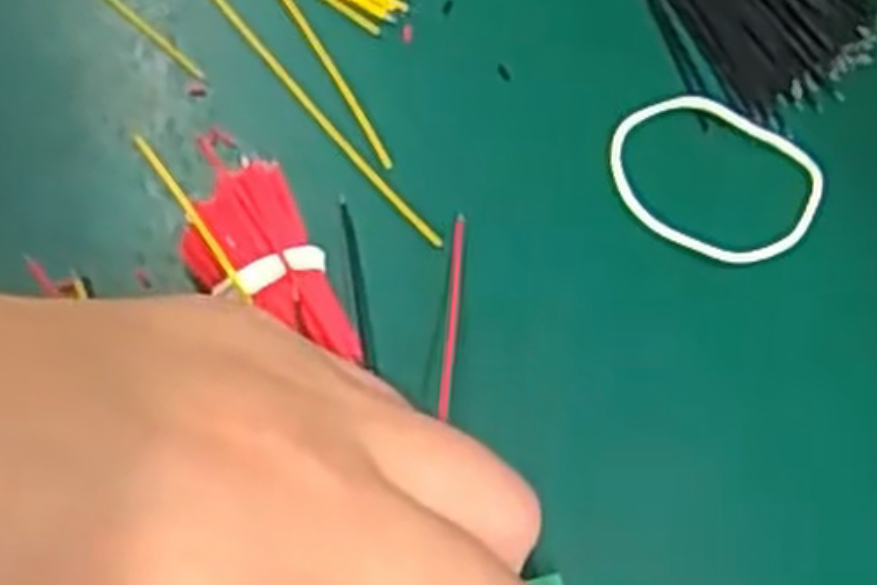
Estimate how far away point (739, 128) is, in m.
0.280
